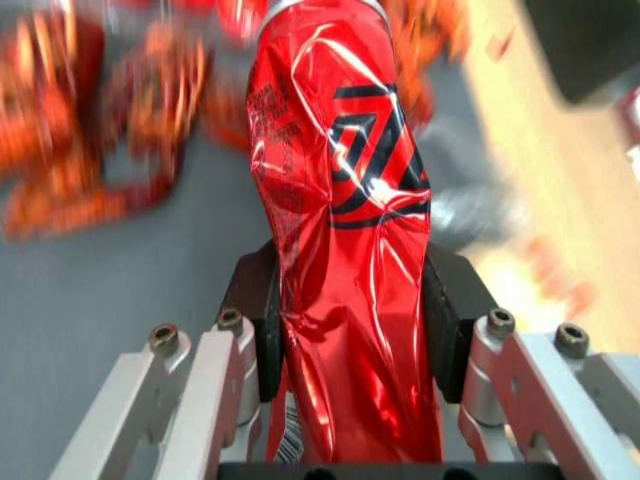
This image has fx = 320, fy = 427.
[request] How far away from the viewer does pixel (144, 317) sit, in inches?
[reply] Pixel (144, 317) lies at roughly 5.8 inches from the camera.
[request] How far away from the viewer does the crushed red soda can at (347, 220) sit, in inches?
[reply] The crushed red soda can at (347, 220) lies at roughly 3.5 inches from the camera.
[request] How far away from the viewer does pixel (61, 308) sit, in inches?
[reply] Pixel (61, 308) lies at roughly 5.4 inches from the camera.
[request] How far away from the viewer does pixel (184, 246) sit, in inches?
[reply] Pixel (184, 246) lies at roughly 6.4 inches from the camera.
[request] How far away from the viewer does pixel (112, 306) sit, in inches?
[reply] Pixel (112, 306) lies at roughly 5.7 inches from the camera.
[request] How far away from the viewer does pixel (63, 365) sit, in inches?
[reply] Pixel (63, 365) lies at roughly 5.2 inches from the camera.
